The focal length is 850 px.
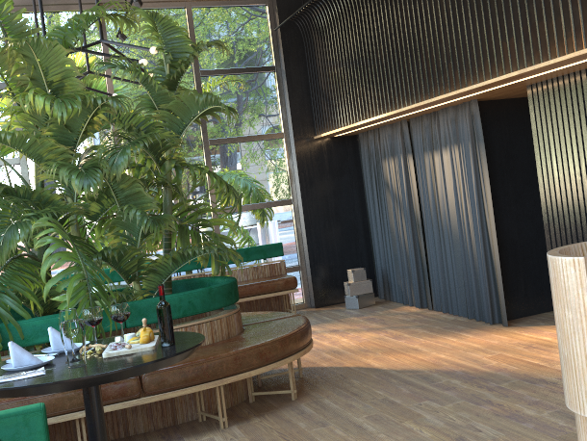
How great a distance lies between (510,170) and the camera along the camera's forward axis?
7.67 m

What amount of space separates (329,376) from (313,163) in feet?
14.1

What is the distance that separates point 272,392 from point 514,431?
2.06 metres

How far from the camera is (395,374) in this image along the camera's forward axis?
6.27m

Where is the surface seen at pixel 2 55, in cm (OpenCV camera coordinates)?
(-195, -113, 617)

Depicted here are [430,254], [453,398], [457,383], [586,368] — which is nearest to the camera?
[586,368]

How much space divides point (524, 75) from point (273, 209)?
5112 mm

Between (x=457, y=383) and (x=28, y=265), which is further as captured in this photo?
(x=28, y=265)

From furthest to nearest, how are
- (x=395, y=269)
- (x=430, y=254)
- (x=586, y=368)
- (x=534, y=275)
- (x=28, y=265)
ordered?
(x=395, y=269), (x=430, y=254), (x=534, y=275), (x=28, y=265), (x=586, y=368)

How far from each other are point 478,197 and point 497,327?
1164 mm

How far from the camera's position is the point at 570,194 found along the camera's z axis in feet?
20.4

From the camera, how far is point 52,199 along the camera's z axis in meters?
6.33

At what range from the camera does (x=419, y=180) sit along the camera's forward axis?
8.79 metres

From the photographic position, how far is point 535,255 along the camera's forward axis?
7738 millimetres

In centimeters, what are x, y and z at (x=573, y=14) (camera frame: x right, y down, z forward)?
(171, -127, 504)

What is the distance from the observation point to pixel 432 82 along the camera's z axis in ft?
23.3

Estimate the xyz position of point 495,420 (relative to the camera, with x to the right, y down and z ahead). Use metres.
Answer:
(1.13, 1.12, 4.73)

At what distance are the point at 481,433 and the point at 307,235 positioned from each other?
598cm

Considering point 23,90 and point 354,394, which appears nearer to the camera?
point 354,394

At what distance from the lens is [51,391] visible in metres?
3.86

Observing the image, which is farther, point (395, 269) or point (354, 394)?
point (395, 269)

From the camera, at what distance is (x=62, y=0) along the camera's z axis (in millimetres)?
9798

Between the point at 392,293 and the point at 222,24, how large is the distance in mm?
3771
